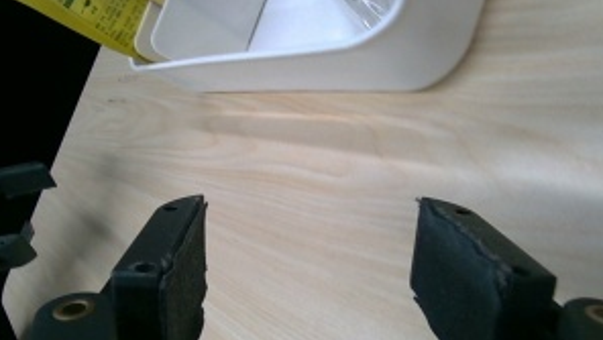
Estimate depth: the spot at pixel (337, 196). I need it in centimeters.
20 cm.
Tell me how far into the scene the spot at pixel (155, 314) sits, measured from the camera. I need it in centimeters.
7 cm.
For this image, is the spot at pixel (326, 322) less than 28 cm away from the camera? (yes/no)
Yes.
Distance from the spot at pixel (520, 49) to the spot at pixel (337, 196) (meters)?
0.09 m.
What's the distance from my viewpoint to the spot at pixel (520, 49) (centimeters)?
17 cm.
